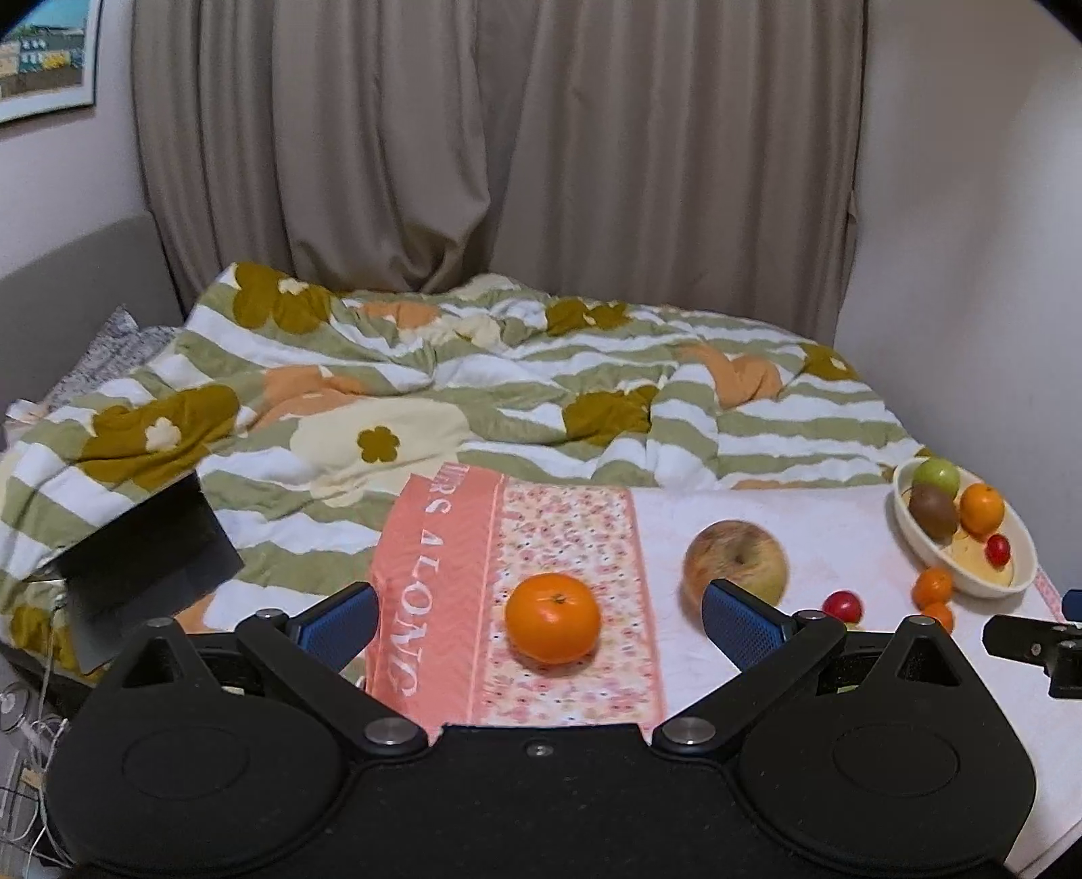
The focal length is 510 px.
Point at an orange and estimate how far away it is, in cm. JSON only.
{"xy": [553, 617], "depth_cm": 28.2}
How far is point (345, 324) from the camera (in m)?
0.952
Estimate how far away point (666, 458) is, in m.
0.714
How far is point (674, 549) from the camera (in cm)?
38.3
